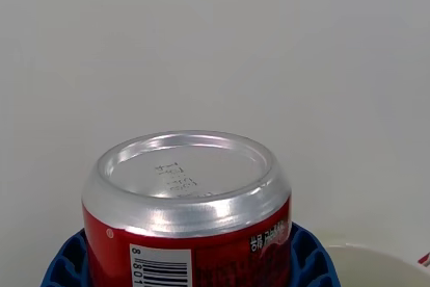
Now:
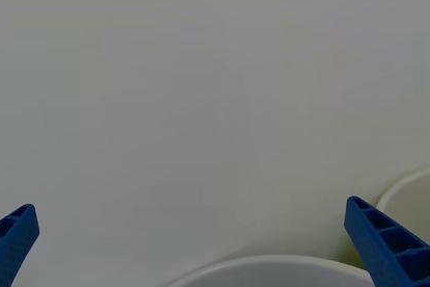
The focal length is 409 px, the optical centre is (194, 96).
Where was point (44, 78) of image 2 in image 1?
out of view
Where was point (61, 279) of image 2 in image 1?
out of view
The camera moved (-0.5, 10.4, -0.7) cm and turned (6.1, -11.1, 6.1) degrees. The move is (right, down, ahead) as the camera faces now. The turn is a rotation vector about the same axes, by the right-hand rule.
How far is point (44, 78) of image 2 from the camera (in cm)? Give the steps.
Match in image 1: out of view, so can't triangulate
Estimated depth ≈ 21.6 cm
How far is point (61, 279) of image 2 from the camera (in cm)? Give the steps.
Match in image 1: out of view, so can't triangulate
Estimated depth ≈ 23.4 cm
